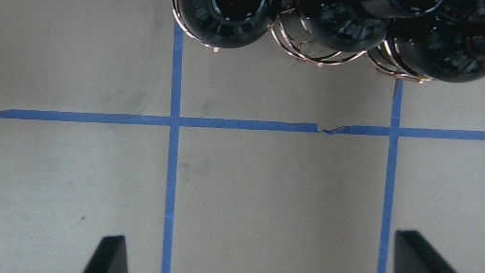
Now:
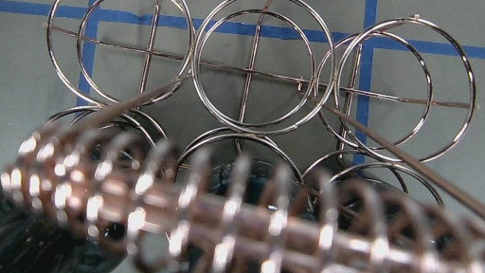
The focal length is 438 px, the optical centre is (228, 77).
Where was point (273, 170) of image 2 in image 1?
hidden
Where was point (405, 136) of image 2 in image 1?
out of view
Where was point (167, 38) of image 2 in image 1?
out of view
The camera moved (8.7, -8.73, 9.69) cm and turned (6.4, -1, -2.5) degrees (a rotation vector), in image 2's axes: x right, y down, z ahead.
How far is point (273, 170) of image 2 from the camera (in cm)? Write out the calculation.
Same point in image 1: hidden, so can't triangulate
Depth by eye ≈ 35.9 cm
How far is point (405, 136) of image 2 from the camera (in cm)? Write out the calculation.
Same point in image 1: out of view, so can't triangulate
Depth by eye ≈ 36.6 cm
